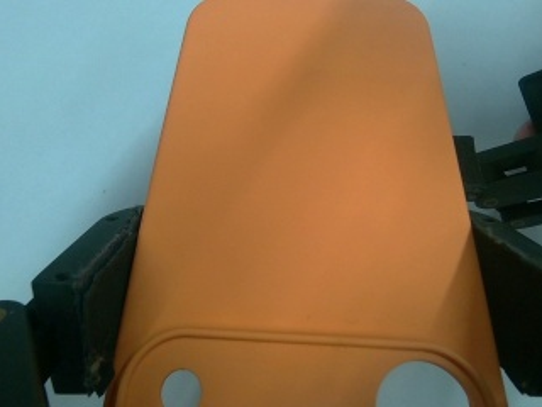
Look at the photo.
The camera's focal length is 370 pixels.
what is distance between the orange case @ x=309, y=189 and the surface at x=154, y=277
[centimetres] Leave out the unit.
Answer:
4.1
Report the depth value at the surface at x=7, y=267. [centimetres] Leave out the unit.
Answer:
15.9
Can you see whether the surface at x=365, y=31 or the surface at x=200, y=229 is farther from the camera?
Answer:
surface at x=365, y=31
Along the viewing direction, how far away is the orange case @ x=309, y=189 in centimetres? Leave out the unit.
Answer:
8.9
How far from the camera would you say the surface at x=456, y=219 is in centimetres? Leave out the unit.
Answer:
8.8
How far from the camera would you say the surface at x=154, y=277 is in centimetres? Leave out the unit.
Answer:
7.9
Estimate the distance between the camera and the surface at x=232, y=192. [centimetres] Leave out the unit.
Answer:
8.8
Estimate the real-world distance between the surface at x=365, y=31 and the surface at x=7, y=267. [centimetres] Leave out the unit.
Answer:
17.4
